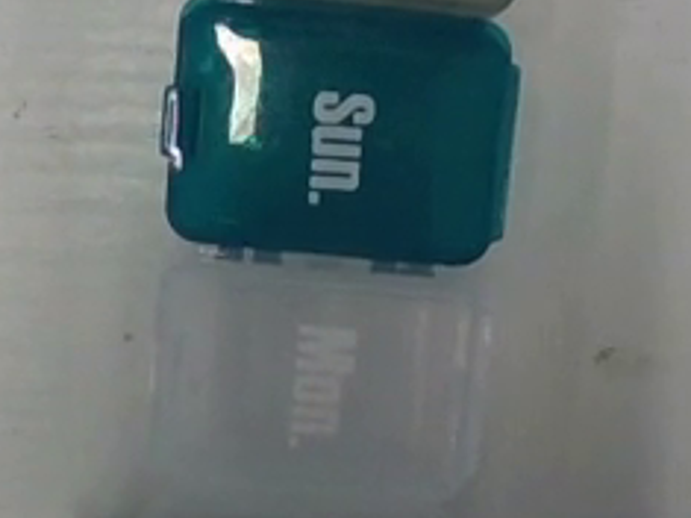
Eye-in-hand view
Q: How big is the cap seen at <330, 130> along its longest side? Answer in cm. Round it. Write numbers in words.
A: Four centimetres.
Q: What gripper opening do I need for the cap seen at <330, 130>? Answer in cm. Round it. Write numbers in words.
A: Three centimetres.
